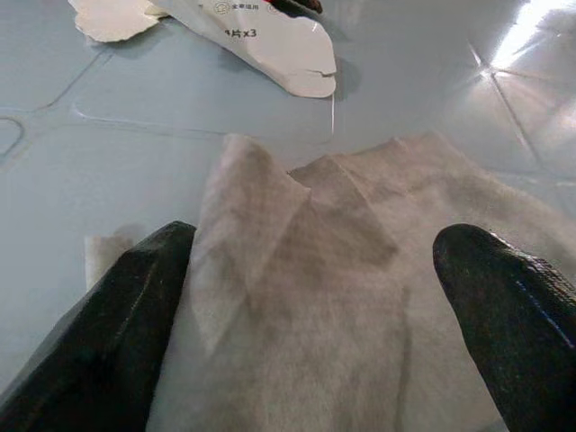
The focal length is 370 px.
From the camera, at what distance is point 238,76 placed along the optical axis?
0.18 metres

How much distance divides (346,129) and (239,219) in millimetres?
92

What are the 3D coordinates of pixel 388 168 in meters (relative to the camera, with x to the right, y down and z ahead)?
(0.042, -0.016, 0.147)

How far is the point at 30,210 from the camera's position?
114mm

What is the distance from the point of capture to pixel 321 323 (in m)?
0.09

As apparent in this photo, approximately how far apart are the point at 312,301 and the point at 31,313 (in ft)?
0.24

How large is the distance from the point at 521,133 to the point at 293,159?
13.0 cm

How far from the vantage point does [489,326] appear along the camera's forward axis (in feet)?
0.24

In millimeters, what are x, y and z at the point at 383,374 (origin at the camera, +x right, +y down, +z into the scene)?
(25, 41, 90)

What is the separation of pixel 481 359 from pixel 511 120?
16.7 centimetres

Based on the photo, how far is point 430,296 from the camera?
9.6 centimetres

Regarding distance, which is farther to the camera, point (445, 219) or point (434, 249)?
point (445, 219)

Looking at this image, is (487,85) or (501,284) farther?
(487,85)

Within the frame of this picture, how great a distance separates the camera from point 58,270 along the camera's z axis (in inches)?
4.03

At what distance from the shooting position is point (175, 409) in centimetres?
7.7

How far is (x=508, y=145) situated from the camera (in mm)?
180

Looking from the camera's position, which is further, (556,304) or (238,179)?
(238,179)

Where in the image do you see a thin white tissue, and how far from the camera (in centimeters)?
[342,298], 10.2 centimeters
